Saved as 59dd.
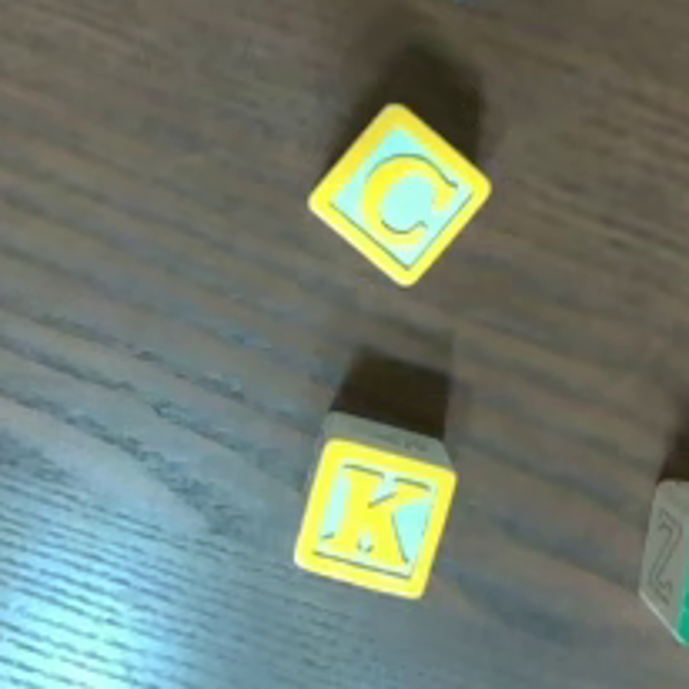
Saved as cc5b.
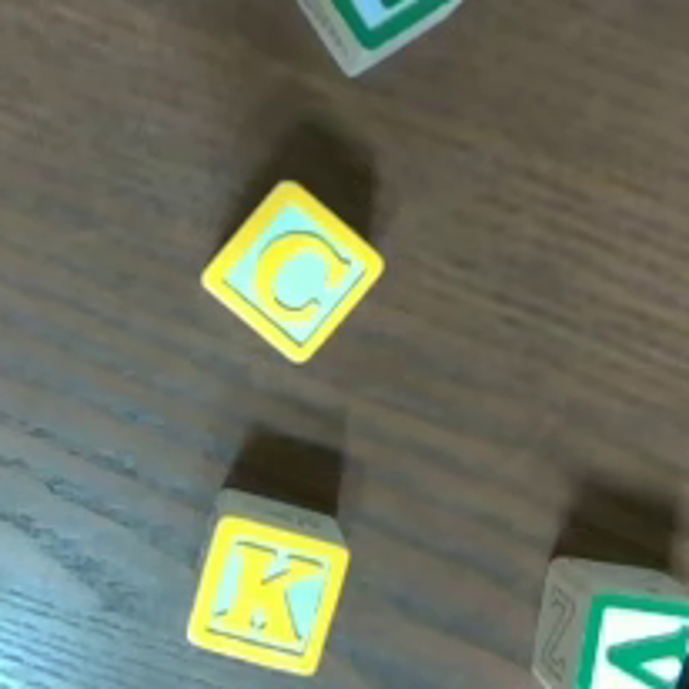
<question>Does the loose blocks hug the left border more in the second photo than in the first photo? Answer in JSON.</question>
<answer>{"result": "yes"}</answer>
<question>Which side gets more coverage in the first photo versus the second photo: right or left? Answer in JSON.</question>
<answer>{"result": "left"}</answer>
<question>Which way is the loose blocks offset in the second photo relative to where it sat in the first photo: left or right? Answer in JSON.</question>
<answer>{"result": "left"}</answer>
